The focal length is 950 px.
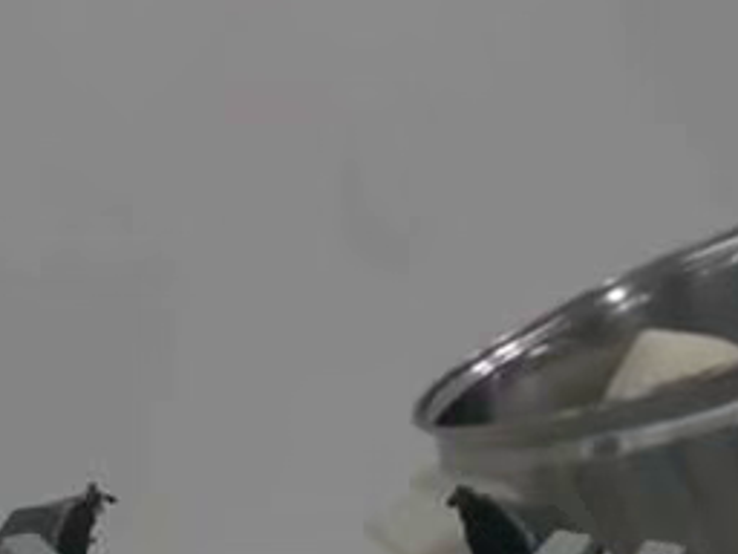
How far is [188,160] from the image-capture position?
0.658 meters

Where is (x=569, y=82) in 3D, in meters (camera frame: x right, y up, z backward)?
(0.148, 0.147, -0.751)

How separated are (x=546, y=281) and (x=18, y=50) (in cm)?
41.7

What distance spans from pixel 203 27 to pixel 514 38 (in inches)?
9.35

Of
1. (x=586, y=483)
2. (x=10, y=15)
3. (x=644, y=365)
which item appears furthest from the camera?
(x=10, y=15)

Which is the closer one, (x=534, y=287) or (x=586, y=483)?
(x=586, y=483)

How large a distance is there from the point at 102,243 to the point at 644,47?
17.37 inches

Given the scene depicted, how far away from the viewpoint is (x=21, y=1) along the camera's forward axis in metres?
0.630

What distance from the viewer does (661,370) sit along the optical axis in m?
0.452

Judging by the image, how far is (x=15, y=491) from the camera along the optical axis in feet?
2.015

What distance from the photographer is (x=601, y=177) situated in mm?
752

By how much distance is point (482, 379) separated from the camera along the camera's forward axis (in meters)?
0.460

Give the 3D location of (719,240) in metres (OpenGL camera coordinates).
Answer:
(0.163, 0.017, -0.477)

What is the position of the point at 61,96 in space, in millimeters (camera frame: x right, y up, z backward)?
(-213, 125, -634)

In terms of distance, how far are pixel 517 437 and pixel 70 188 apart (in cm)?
41.6

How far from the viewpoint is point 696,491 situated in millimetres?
301

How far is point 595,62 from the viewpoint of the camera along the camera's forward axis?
0.758 meters

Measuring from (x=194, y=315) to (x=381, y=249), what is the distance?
0.480 ft

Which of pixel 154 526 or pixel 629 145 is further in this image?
pixel 629 145

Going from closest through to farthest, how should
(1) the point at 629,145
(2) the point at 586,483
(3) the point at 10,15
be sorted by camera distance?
1. (2) the point at 586,483
2. (3) the point at 10,15
3. (1) the point at 629,145

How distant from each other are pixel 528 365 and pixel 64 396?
322mm

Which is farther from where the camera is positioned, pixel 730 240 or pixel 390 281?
pixel 390 281

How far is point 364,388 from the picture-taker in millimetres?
689
